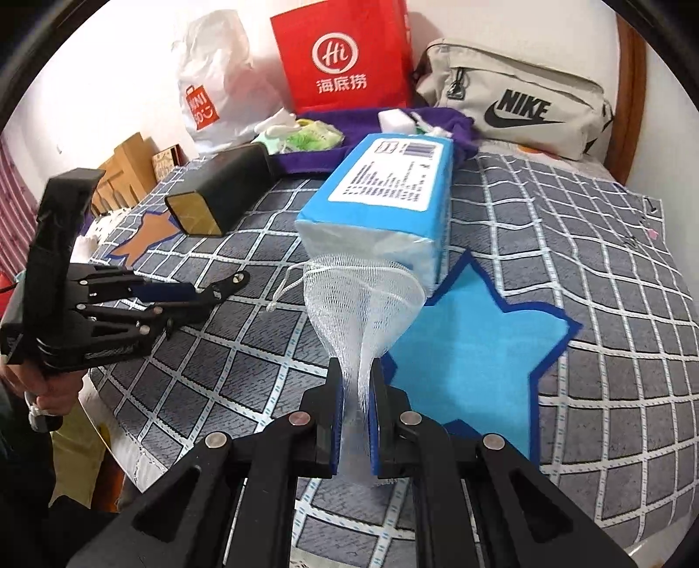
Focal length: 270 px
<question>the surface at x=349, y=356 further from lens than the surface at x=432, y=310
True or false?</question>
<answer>False</answer>
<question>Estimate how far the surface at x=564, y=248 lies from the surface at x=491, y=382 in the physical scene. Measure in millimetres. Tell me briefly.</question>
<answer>Roughly 142mm in a straight line.</answer>
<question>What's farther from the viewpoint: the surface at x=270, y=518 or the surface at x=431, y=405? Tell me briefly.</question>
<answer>It would be the surface at x=431, y=405.</answer>
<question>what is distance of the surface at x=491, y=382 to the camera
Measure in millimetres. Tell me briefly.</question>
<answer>I'd say 130mm.</answer>
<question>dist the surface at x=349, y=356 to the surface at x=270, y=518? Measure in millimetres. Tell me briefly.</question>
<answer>I get 91mm.</answer>
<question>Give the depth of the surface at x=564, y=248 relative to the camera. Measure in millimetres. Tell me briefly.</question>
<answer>About 175mm from the camera.</answer>
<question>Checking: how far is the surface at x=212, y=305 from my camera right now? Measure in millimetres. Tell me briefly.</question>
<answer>Around 200mm.</answer>
